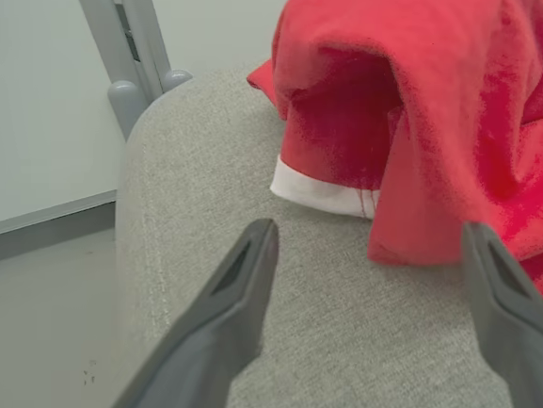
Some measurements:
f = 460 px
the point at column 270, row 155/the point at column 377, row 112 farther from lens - the point at column 270, row 155
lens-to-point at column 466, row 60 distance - 13.0 cm
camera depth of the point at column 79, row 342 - 63.6 cm
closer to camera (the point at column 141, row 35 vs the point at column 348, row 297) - the point at column 348, row 297
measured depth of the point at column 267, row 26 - 64.7 cm
